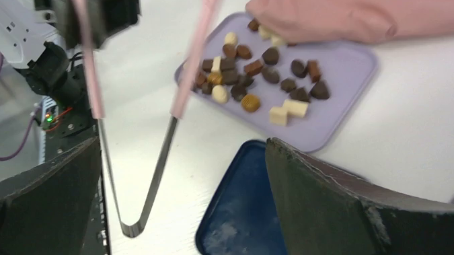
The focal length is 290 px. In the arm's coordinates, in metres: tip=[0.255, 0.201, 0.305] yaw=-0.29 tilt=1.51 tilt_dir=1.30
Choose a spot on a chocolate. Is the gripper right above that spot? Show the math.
Chocolate: at (271, 56)
Going straight down, the gripper lands at: (242, 248)
Offset right in the picture ≈ 0.087 m
Offset up in the picture ≈ 0.307 m
Picture right, in the arm's axes = (cos(yaw), sin(yaw)) = (cos(-0.29), sin(-0.29)) = (0.958, -0.286)
Picture up, in the arm's axes = (-sin(yaw), cos(yaw)) = (0.286, 0.958)
Move = offset right · picture right + offset up · picture up = 0.087 · (0.958, -0.286) + 0.307 · (0.286, 0.958) = (0.171, 0.269) m
Target = tip + move = (0.255, 0.201) + (0.171, 0.269) = (0.426, 0.470) m
Length of the move = √(0.171² + 0.269²) = 0.319 m
Lined up (within 0.02 m)? 0.319 ≥ 0.02, so no
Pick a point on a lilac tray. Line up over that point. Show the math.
Lilac tray: at (346, 59)
Going straight down, the gripper lands at: (242, 248)
Offset right in the picture ≈ 0.205 m
Offset up in the picture ≈ 0.280 m
Picture right, in the arm's axes = (cos(yaw), sin(yaw)) = (cos(-0.29), sin(-0.29)) = (0.958, -0.286)
Picture up, in the arm's axes = (-sin(yaw), cos(yaw)) = (0.286, 0.958)
Move = offset right · picture right + offset up · picture up = 0.205 · (0.958, -0.286) + 0.280 · (0.286, 0.958) = (0.276, 0.210) m
Target = tip + move = (0.255, 0.201) + (0.276, 0.210) = (0.531, 0.411) m
Length of the move = √(0.276² + 0.210²) = 0.347 m
Lined up before the move (within 0.02 m)? 0.347 ≥ 0.02, so no
